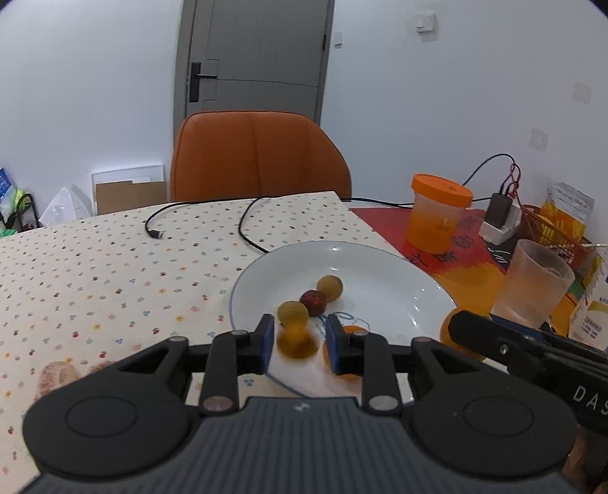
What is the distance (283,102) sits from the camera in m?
1.507

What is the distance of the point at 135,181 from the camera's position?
1.390 m

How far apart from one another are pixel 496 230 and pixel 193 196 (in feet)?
1.987

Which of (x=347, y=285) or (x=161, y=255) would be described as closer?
(x=347, y=285)

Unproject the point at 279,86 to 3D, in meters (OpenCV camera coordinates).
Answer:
(-0.128, -0.982, 1.447)

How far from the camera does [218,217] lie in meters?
0.430

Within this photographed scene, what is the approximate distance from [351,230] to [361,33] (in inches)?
50.54

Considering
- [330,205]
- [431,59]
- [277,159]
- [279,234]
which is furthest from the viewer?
[431,59]

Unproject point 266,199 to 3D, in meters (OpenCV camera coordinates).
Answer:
(-0.064, -0.102, 0.514)

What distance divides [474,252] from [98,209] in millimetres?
1759

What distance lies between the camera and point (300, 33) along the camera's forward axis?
130.0 centimetres

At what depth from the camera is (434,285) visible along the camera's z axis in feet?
0.886

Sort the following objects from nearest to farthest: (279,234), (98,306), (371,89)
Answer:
(98,306) < (279,234) < (371,89)

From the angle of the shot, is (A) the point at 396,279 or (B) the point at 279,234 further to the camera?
(B) the point at 279,234

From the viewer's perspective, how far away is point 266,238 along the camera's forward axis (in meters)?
0.388

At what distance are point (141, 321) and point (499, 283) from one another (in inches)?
18.85

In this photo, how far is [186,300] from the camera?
263mm

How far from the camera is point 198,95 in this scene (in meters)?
1.312

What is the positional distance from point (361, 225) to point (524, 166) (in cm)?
56.4

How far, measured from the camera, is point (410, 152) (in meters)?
1.012

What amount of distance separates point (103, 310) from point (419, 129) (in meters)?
1.097

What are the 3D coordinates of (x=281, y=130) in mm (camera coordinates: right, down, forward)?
(-50, -313, 669)

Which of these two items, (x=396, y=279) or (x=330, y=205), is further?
(x=330, y=205)
